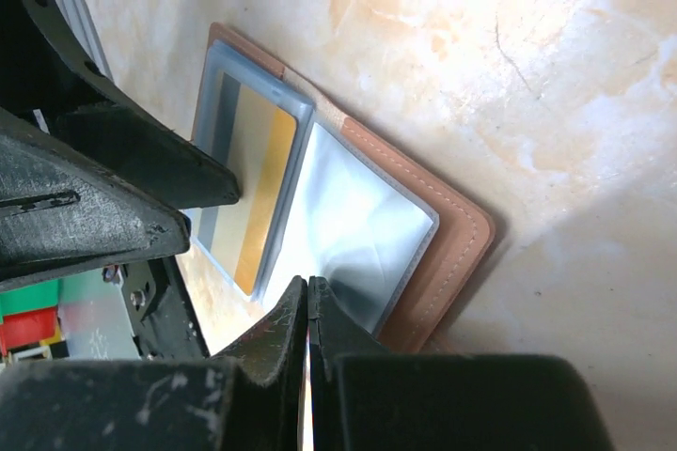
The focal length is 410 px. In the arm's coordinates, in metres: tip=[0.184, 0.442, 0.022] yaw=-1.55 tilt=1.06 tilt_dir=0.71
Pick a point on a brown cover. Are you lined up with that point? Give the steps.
Brown cover: pixel (464, 237)
Spot straight below the gripper: (325, 280)
Error right in the image ≈ 0.059 m
Error up in the image ≈ 0.024 m
Image right, in the arm's axes = (cos(yaw), sin(yaw)) = (cos(-1.55), sin(-1.55)) = (0.021, -1.000)
Image up, in the arm's axes = (-sin(yaw), cos(yaw)) = (1.000, 0.021)
Move = error right · image right + error up · image up = 0.059 · (0.021, -1.000) + 0.024 · (1.000, 0.021) = (0.025, -0.058) m
Target = tip + move = (0.184, 0.442) + (0.025, -0.058) = (0.209, 0.384) m
Length of the move = √(0.025² + (-0.058)²) = 0.063 m
Lined up (within 0.02 m)? 0.063 ≥ 0.02, so no
